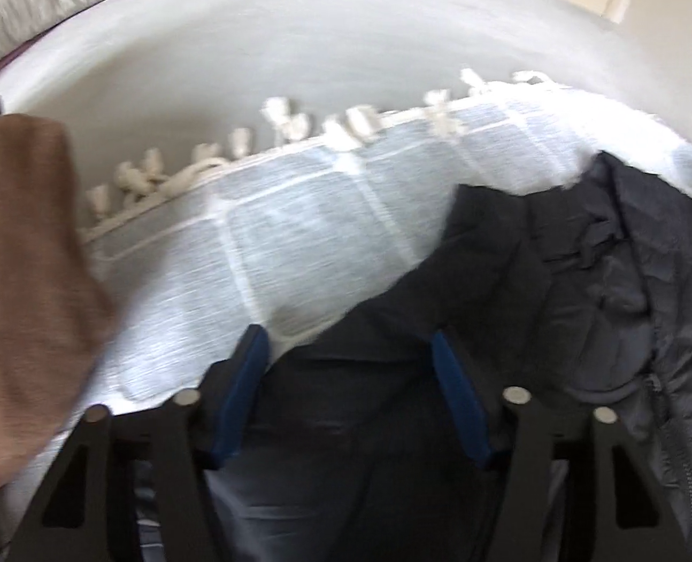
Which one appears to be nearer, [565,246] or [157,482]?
[157,482]

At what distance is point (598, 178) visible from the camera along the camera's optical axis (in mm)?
150

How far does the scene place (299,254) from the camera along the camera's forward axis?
0.128 meters

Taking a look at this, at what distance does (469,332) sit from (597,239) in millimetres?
95

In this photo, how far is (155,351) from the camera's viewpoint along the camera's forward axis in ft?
0.350

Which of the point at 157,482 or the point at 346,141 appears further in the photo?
the point at 346,141

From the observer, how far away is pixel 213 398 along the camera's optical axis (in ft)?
0.239

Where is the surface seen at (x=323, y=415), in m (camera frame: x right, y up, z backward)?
(-0.007, -0.042, -0.096)

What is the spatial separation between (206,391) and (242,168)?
0.112 metres

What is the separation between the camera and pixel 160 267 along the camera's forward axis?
0.121 metres

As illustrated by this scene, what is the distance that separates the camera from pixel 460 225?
5.01 inches

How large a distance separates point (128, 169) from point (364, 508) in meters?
0.194

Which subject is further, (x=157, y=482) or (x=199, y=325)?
(x=199, y=325)

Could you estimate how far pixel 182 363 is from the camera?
104 millimetres

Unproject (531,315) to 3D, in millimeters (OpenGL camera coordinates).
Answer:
(68, -14, -108)

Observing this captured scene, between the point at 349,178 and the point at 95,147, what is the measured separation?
0.608 feet

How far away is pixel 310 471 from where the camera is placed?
0.289ft
